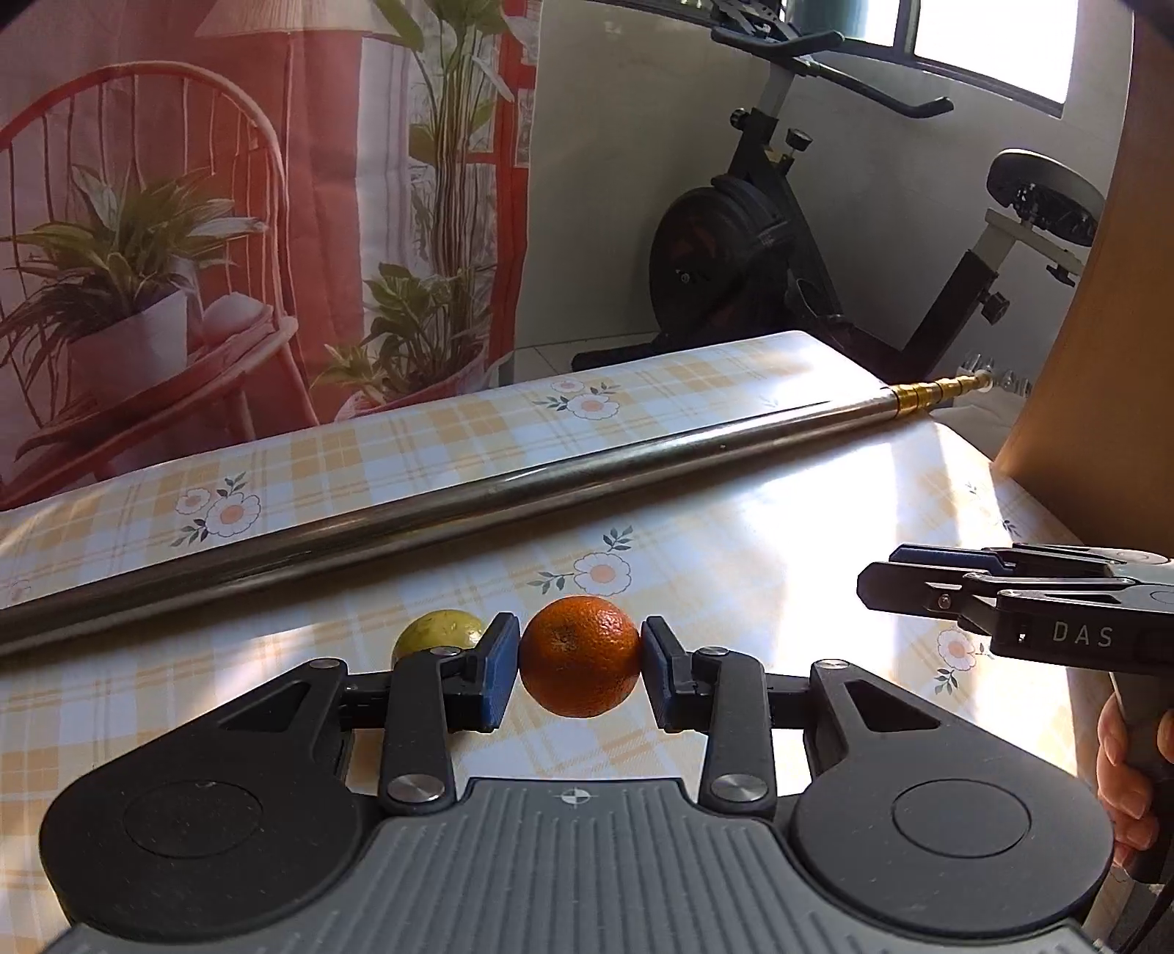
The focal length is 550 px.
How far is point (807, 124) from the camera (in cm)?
100.8
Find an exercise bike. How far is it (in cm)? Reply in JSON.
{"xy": [771, 250], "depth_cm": 99.7}
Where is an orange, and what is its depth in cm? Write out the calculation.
Location: (579, 655)
Endpoints: (580, 594), (580, 718)
Apparent span = 718 − 594 = 124 px
Actual span ≈ 3.3 cm
Depth = focal length × actual span ÷ apparent span = 550 × 3.3 ÷ 124 = 14.6 cm
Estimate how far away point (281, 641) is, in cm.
23.4
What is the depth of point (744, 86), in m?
1.153
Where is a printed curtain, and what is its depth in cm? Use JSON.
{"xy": [256, 184], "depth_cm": 44.1}
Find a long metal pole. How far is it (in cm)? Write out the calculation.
Location: (476, 492)
Endpoints: (485, 478), (497, 524)
Apparent span = √((497 − 485)² + (524 − 478)²) = 48 px
Actual span ≈ 2.5 cm
Depth = focal length × actual span ÷ apparent span = 550 × 2.5 ÷ 48 = 28.6 cm
